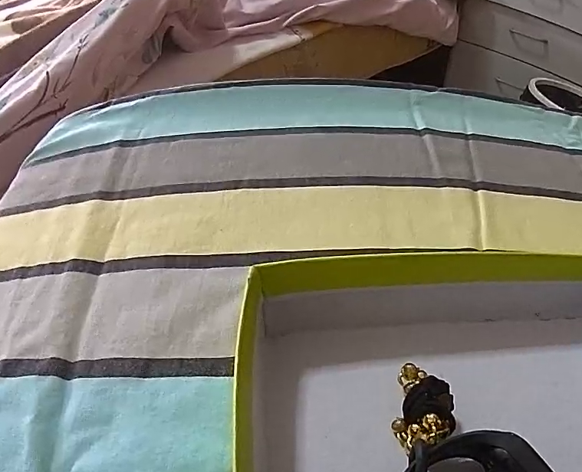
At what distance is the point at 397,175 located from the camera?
0.763 feet

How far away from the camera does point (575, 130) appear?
0.284 meters

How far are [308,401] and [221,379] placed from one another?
0.031m

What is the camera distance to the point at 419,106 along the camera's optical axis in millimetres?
290

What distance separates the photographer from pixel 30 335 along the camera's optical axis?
16.6 cm

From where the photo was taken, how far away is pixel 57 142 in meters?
0.285

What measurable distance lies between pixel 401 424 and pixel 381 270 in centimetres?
4.8

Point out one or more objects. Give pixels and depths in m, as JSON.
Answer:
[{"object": "bed", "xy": [67, 37], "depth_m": 0.524}, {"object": "striped tablecloth", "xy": [120, 328], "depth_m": 0.168}]

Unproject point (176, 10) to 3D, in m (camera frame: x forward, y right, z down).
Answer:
(0.619, -0.179, -0.334)

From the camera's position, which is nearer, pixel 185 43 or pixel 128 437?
pixel 128 437

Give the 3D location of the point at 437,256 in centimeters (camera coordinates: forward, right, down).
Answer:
(14.4, 4.6, 0.6)

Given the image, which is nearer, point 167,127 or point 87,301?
point 87,301

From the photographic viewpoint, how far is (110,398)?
145mm

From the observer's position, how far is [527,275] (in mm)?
148

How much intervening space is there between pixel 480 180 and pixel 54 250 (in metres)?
0.212

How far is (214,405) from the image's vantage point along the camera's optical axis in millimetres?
142

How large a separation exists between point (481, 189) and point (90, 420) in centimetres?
20.2

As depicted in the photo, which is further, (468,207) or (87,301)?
(468,207)
